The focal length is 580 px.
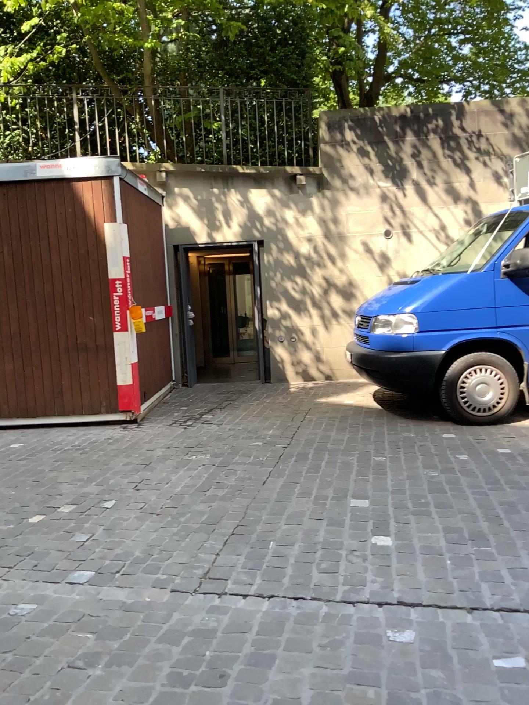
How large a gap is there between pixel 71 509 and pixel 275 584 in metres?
1.51

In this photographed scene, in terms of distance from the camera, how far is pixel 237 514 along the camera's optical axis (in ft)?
10.4

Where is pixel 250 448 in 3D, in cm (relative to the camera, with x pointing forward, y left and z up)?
(444, 11, -75)

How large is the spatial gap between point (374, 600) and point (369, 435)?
247 cm

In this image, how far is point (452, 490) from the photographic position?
3361 mm

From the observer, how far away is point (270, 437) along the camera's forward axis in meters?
4.72

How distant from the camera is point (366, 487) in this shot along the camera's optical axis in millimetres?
3480

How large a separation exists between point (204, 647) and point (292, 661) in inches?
12.0

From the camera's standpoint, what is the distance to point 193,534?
2.94 metres

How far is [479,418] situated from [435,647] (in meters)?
3.28

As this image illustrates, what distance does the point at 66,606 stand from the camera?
2291 millimetres

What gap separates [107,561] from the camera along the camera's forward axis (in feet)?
8.80

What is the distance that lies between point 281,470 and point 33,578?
5.73 ft

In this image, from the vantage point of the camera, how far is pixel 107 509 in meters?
3.33

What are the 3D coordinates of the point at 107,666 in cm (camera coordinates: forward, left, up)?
(186, 50, -100)

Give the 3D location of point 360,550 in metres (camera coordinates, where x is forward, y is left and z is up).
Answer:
(2.66, -0.43, -0.91)

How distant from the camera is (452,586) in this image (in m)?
2.32
